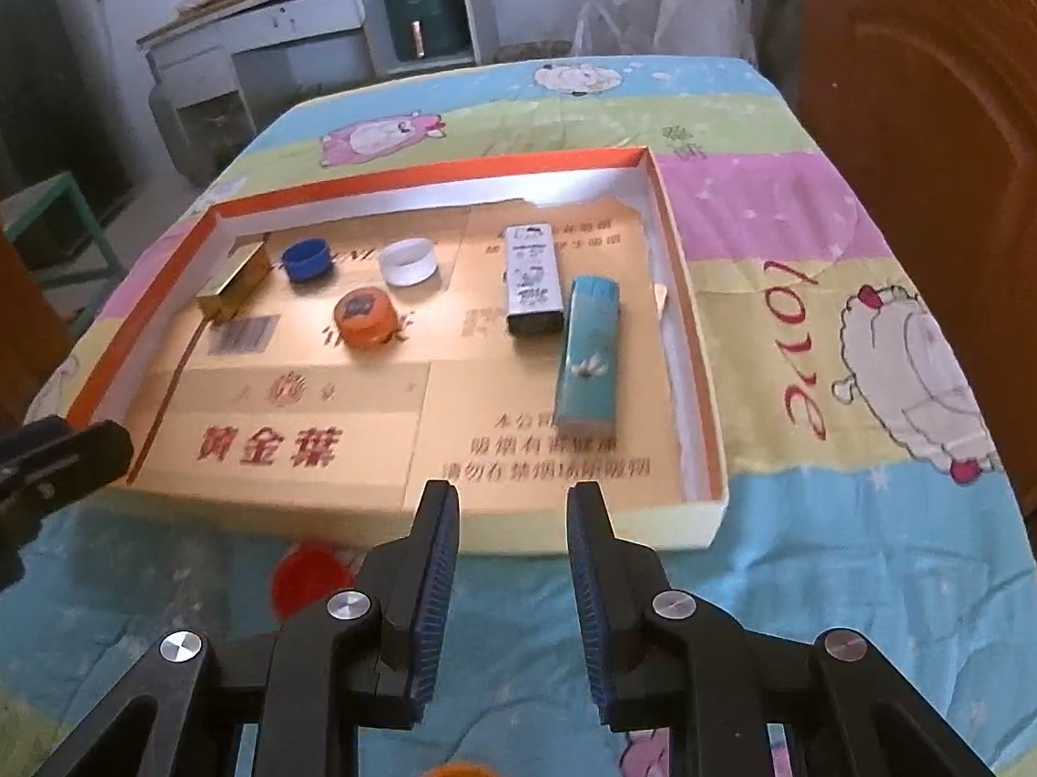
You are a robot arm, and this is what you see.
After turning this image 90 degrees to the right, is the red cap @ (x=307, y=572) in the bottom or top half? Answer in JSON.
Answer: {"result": "top"}
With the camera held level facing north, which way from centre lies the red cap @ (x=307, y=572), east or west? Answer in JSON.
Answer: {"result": "west"}
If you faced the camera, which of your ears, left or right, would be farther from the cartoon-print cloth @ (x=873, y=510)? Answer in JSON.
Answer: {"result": "right"}
